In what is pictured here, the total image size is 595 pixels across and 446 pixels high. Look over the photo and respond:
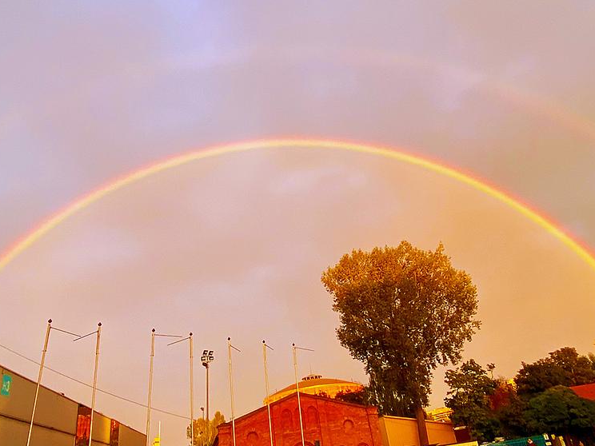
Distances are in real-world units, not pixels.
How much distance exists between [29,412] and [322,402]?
28141mm

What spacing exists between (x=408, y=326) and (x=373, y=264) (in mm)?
7367

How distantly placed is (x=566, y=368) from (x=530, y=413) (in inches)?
1438

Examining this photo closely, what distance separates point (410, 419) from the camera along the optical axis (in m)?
47.7

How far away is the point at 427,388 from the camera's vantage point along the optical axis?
140ft

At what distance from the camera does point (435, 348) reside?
43444 millimetres

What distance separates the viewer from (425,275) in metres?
45.5

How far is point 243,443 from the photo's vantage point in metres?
47.8

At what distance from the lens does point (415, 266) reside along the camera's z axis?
45.9 m

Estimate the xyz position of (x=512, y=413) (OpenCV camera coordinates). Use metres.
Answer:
(21.68, 19.25, 45.04)

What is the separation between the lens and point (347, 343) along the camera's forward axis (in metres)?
45.5

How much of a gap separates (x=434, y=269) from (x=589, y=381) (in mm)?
47048

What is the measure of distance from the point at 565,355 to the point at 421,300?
48.8 meters

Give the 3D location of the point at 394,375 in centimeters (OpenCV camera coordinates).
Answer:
(940, 1470, 4308)

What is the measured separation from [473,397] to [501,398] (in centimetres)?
1531

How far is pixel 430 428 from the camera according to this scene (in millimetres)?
53667

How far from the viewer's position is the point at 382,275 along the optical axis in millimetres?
46249

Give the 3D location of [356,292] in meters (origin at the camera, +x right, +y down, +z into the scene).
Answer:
(5.97, 7.01, 45.16)
